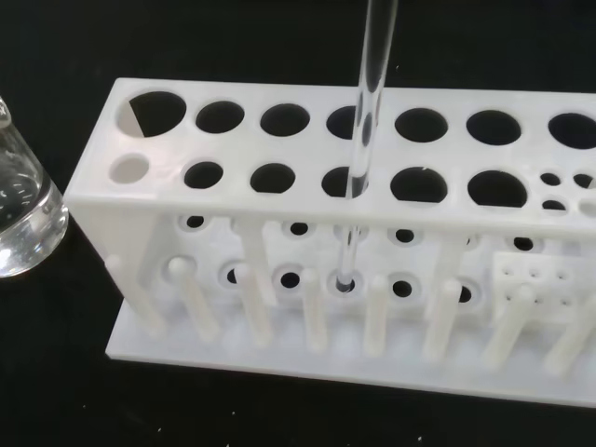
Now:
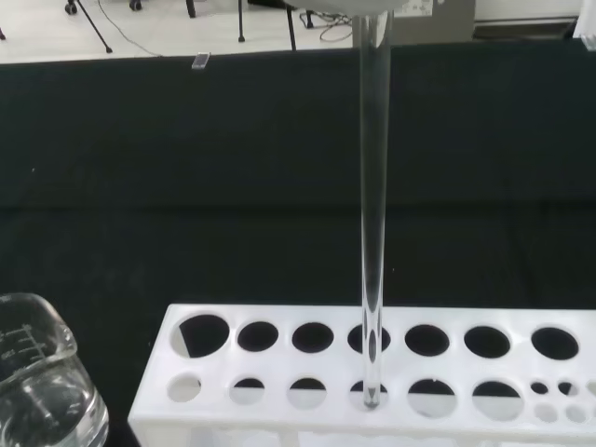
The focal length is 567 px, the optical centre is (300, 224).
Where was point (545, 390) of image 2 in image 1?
[557, 182]
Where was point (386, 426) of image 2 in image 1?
[361, 216]
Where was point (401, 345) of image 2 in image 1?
[390, 130]
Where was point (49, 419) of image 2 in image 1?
out of view
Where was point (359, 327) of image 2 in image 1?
[342, 111]
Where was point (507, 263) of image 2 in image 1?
[527, 63]
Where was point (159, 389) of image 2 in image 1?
[100, 170]
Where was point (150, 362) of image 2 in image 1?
[90, 140]
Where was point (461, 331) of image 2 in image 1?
[464, 116]
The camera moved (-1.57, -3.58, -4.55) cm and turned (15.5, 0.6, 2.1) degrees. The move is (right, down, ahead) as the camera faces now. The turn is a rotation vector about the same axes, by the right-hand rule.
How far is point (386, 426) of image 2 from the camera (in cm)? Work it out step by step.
Same point in image 1: (361, 216)
Lens distortion: small
With the camera's turn undone = (361, 216) rotated by (-15.5, -0.6, -2.1) degrees = (359, 370)
Shift in y = 370 − 426 = -56 px
Pixels from centre = 370 − 224 = 146 px
Depth = (focal length × move down − pixels from centre × move ahead) ÷ shift = (567 × (-3.58) − 146 × (-4.55)) ÷ (-56) = (-2029.86 − (-664.3)) ÷ (-56) = -1365.56 ÷ (-56) = 24.4 cm
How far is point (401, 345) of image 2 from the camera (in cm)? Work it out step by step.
Same point in image 1: (390, 130)
Lens distortion: small
With the camera's turn undone = (390, 130) rotated by (-15.5, -0.6, -2.1) degrees = (382, 281)
Shift in y = 281 − 345 = -64 px
Pixels from centre = 281 − 224 = 57 px
Depth = (focal length × move down − pixels from centre × move ahead) ÷ shift = (567 × (-3.58) − 57 × (-4.55)) ÷ (-64) = (-2029.86 − (-259.35)) ÷ (-64) = -1770.51 ÷ (-64) = 27.7 cm
